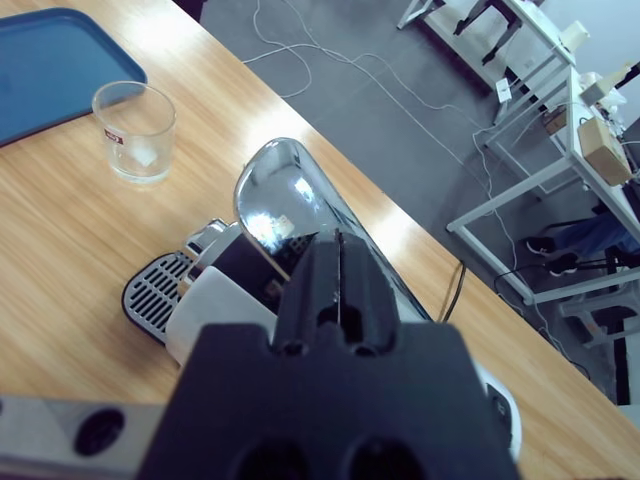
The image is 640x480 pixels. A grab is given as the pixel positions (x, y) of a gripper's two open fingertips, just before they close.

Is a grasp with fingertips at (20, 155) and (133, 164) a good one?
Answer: No

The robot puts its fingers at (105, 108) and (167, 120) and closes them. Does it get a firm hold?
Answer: No

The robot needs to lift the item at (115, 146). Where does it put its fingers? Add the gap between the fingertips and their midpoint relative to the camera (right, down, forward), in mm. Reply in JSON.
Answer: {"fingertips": [[84, 121], [184, 132]], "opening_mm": 90, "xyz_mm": [-199, -132, 307]}

